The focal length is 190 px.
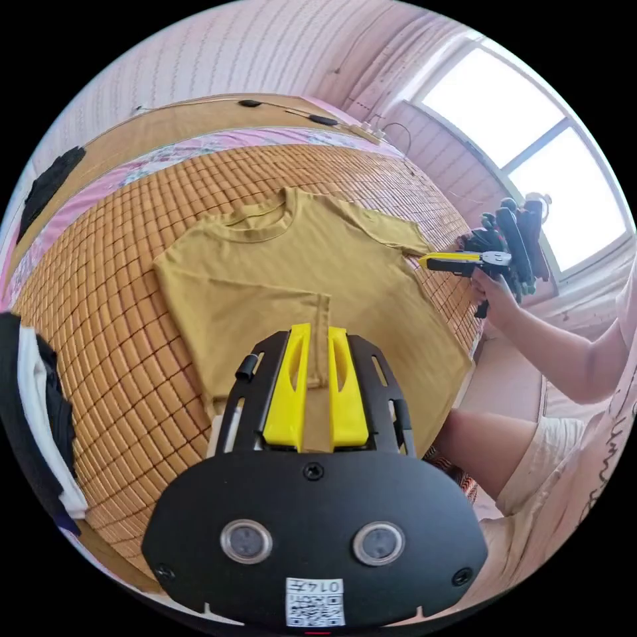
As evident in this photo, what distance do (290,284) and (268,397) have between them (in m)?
0.24

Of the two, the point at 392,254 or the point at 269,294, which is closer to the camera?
the point at 269,294

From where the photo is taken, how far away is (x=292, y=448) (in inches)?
2.34

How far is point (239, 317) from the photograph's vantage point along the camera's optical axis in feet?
0.83

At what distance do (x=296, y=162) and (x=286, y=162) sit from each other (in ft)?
0.11

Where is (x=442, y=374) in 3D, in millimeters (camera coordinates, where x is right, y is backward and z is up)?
(275, -364, -114)

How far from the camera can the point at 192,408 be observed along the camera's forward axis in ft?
0.64

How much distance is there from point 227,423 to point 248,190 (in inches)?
17.41

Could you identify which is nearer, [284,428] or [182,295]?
[284,428]

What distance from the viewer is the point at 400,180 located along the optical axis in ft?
2.05

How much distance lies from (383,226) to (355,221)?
0.311ft

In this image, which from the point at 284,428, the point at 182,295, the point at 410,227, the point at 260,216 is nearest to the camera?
the point at 284,428

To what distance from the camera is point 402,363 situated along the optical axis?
0.33 m

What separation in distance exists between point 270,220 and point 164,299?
0.24m

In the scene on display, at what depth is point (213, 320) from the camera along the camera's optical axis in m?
0.24

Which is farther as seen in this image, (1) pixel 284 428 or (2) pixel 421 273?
(2) pixel 421 273

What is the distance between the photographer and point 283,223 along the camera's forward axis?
13.02 inches

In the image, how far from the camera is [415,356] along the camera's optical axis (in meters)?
0.35

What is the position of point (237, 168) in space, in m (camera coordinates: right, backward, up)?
(-0.214, -0.341, 0.392)

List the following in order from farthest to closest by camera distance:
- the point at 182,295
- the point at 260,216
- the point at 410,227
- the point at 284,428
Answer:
1. the point at 410,227
2. the point at 260,216
3. the point at 182,295
4. the point at 284,428

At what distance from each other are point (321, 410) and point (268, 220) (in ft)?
1.14

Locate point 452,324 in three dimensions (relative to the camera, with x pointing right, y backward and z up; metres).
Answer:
(0.346, -0.426, -0.001)

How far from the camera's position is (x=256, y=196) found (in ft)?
1.08
